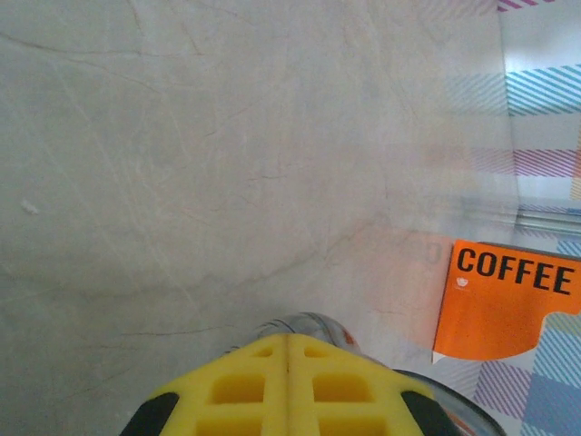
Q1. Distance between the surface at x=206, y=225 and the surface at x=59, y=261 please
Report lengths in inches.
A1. approx. 1.6 inches

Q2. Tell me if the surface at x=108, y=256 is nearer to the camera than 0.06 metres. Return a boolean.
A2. false

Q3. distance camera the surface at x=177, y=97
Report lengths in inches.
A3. approx. 3.8 inches

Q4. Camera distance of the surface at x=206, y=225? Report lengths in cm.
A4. approx. 11.1 centimetres

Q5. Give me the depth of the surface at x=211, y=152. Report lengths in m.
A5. approx. 0.108 metres

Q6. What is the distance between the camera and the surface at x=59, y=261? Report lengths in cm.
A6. approx. 8.0 centimetres

